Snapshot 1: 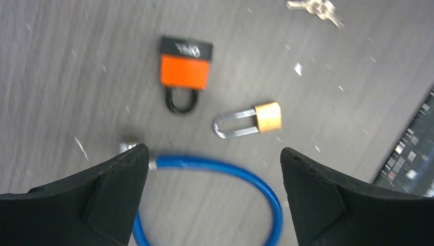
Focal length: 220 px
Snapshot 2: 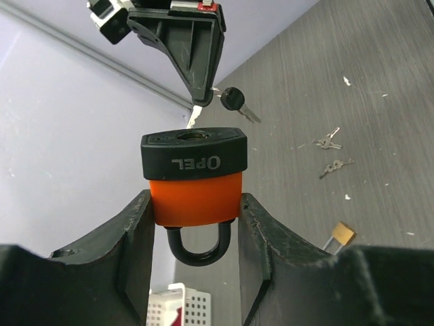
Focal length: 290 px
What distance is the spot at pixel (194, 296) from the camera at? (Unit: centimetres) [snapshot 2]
62.7 cm.
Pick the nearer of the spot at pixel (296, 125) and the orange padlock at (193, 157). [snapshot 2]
The orange padlock at (193, 157), by the look of it.
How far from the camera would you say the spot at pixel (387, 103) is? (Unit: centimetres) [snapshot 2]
Depth: 50.3 cm.
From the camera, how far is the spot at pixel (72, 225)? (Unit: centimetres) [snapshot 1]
Roughly 7.0 cm.
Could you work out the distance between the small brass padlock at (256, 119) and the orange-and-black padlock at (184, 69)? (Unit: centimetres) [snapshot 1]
9.9 cm or so.
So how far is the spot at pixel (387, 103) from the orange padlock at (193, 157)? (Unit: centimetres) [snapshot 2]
~49.2 cm
